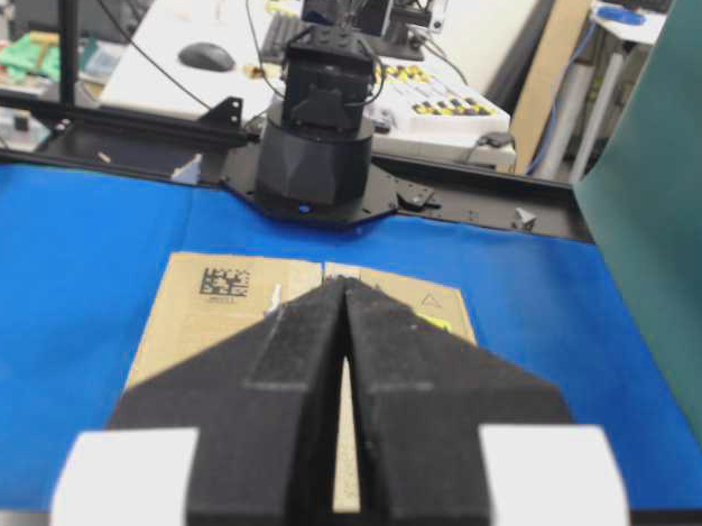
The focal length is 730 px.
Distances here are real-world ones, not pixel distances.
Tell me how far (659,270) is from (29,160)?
2.209 feet

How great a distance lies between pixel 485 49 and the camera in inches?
113.28

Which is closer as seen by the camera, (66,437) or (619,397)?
(66,437)

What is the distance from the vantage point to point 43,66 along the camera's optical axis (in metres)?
2.977

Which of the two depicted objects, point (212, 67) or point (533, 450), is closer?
point (533, 450)

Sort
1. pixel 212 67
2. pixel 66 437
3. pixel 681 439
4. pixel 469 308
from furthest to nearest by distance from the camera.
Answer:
pixel 212 67
pixel 469 308
pixel 681 439
pixel 66 437

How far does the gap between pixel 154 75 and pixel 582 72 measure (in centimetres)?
217.8

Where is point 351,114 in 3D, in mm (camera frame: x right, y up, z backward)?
(1, 151, -747)

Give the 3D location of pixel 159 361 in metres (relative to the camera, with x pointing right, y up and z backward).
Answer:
(-0.104, -0.054, -0.397)

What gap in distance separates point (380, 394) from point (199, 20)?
1511 millimetres

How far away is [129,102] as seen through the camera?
3.359ft

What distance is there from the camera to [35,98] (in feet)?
3.079

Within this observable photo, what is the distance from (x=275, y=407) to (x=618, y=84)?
3.252 meters

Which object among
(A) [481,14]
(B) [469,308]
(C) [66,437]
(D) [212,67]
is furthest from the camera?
(A) [481,14]

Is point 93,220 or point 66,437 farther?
point 93,220

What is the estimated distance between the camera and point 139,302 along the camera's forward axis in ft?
2.000

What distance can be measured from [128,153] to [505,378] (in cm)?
84.2

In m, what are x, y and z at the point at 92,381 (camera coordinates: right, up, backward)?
(-0.185, -0.085, -0.520)

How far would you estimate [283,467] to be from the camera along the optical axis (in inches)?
2.64

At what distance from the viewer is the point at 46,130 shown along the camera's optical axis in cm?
95.3

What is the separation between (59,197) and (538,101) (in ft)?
7.984

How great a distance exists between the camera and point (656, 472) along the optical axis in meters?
0.551

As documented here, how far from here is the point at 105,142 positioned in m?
0.875
